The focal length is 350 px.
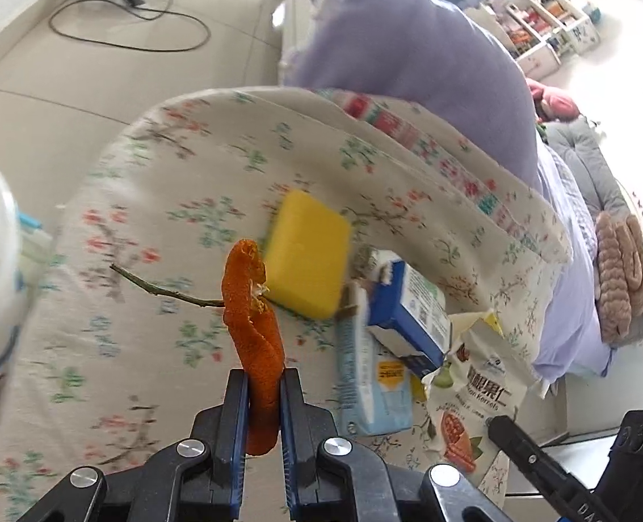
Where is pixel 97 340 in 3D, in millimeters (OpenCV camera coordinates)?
(-124, 43, 162)

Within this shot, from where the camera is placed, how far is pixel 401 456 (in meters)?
0.28

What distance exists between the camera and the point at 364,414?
0.23m

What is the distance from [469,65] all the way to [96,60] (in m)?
0.76

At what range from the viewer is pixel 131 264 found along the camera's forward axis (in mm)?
191

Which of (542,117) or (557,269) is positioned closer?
(557,269)

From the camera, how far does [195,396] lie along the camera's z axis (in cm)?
18.9

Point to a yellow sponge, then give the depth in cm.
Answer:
(310, 255), 24.9 cm

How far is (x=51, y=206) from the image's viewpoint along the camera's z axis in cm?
43.5

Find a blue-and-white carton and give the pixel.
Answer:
(412, 306)

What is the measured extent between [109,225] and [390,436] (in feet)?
0.92

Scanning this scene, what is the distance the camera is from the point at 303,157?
284 millimetres

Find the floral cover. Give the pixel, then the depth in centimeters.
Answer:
(139, 226), 20.2 centimeters

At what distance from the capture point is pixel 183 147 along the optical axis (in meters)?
0.24

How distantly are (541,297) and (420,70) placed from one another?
1.287ft

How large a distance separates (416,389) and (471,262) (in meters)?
0.14

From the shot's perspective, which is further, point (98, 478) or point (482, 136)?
point (482, 136)

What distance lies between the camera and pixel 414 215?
0.30 meters

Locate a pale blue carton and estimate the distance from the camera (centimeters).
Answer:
(375, 374), 24.9 centimeters

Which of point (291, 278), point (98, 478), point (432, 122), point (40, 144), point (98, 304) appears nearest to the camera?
point (98, 478)

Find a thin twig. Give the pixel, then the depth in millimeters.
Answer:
(162, 292), 198 millimeters

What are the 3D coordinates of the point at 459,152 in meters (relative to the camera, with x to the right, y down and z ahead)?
(0.122, -0.095, 0.276)
